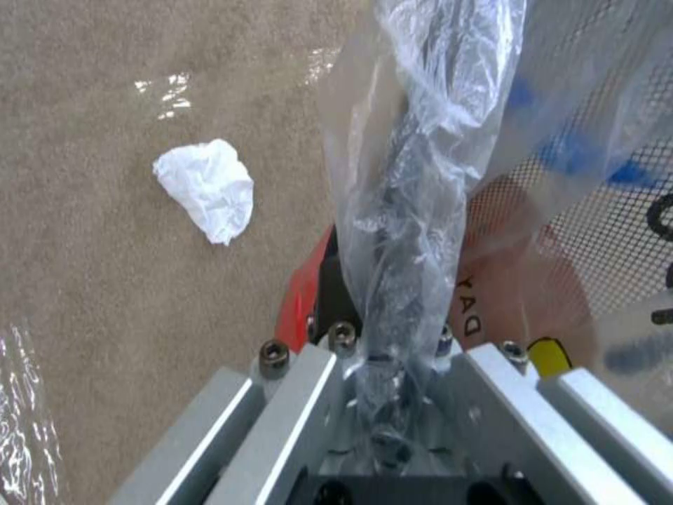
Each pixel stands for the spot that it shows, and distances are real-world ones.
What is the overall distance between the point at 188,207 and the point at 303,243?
14.7 centimetres

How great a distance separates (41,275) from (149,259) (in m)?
0.098

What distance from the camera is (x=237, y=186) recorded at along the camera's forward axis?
1.388ft

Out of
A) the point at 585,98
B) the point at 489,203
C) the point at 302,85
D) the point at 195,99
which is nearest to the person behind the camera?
the point at 585,98

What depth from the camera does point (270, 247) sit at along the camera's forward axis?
1.461 ft

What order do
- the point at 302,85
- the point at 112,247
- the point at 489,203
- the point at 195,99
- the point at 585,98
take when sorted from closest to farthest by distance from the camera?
the point at 585,98 < the point at 489,203 < the point at 112,247 < the point at 195,99 < the point at 302,85

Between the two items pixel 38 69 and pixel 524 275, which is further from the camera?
pixel 38 69

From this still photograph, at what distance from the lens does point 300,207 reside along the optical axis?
0.471m

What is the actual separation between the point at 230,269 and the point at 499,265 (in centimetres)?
30.4

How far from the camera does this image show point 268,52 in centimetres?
49.9

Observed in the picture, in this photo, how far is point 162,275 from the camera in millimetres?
390

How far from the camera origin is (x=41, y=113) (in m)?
0.374

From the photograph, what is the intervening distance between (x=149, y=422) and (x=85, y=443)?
0.056 m

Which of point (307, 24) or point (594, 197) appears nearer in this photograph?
point (594, 197)

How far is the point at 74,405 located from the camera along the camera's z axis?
0.337 meters

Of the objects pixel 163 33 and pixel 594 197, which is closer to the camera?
pixel 594 197

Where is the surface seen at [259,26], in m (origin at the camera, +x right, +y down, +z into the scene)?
(-0.113, -0.249, 0.502)

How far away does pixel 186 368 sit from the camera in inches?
15.03

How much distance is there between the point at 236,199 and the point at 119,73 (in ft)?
0.594

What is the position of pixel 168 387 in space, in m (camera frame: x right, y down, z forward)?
(-0.182, 0.110, 0.372)

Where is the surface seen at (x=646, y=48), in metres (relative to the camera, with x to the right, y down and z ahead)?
(0.137, -0.068, 0.150)

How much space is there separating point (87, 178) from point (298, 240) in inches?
9.70

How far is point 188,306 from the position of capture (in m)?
0.394
